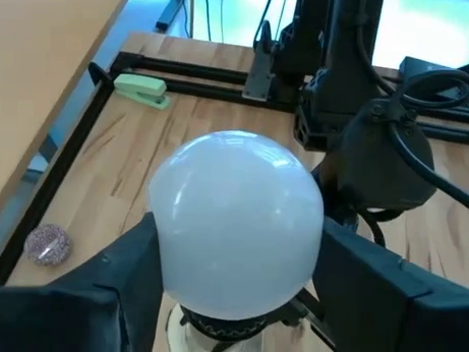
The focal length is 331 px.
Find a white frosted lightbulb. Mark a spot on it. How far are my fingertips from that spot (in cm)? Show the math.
Where the fingertips would meet: at (229, 229), depth ≈ 11.0 cm
White frosted lightbulb: at (238, 220), depth ≈ 8.8 cm
Ahead = object depth - fingertip depth = 8.8 - 11.0 = -2.2 cm
Right of the fingertips ≈ 0.0 cm
Down from the fingertips ≈ -0.6 cm
Straight-line distance = √(ahead² + right² + down²) = √((-2.2)² + 0.0² + (-0.6)²) = 2.3 cm
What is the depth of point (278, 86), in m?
0.65
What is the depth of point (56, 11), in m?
0.83
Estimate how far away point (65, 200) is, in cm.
59.8
